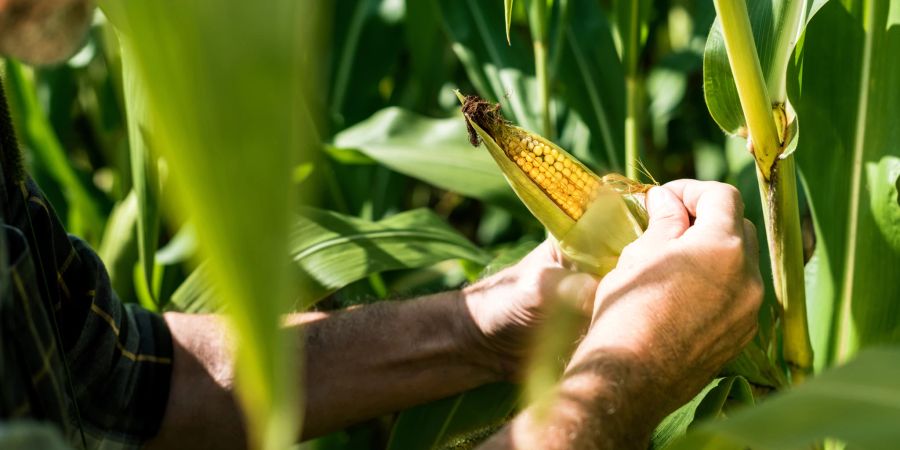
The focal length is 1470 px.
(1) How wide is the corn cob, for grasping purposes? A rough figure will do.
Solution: 0.05 m
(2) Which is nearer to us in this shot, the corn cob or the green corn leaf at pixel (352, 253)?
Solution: The corn cob
